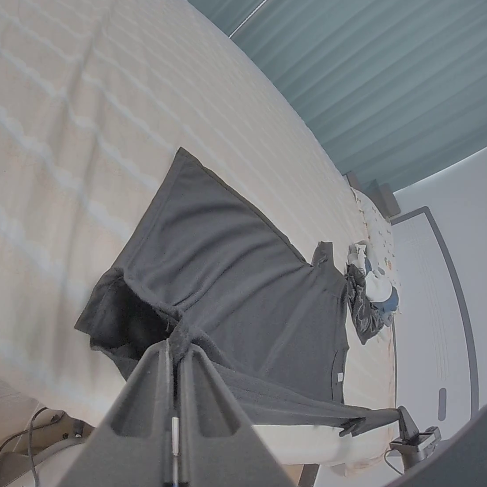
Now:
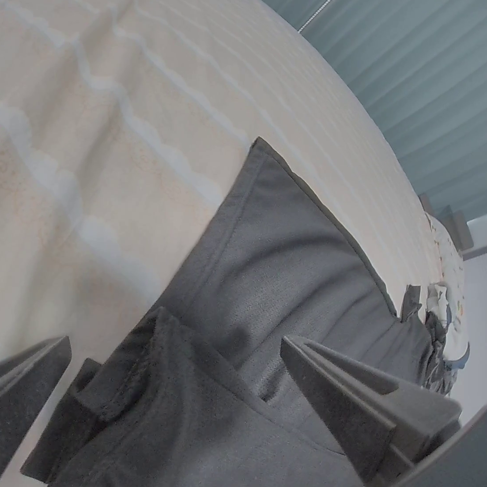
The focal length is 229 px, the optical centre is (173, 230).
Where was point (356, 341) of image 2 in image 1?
[262, 272]
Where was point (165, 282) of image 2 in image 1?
[133, 230]
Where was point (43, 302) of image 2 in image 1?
[76, 241]
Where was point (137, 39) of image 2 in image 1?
[98, 83]
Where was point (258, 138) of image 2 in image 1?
[180, 148]
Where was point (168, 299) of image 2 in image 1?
[134, 237]
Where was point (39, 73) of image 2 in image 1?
[48, 118]
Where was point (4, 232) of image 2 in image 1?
[52, 209]
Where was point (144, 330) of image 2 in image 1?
[125, 252]
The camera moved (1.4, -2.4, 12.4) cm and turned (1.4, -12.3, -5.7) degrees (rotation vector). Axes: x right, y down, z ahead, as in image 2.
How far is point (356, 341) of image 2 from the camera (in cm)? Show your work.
In image 1: (262, 272)
Lens distortion: too large to triangulate
Depth ≈ 18.6 cm
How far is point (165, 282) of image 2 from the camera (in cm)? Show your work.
In image 1: (133, 230)
Lens distortion: small
With the camera's turn undone = (133, 230) rotated by (-1.4, 12.3, 5.7) degrees = (182, 234)
Parallax in y = 234 - 282 = -48 px
Pixels from centre = 234 - 230 = 4 px
Depth = (focal length * move down - pixels from centre * move ahead) / parallax = (229 * (-2.4) - 4 * 12.4) / (-48) = (-549.6 - 49.6) / (-48) = -599.2 / (-48) = 12.5 cm
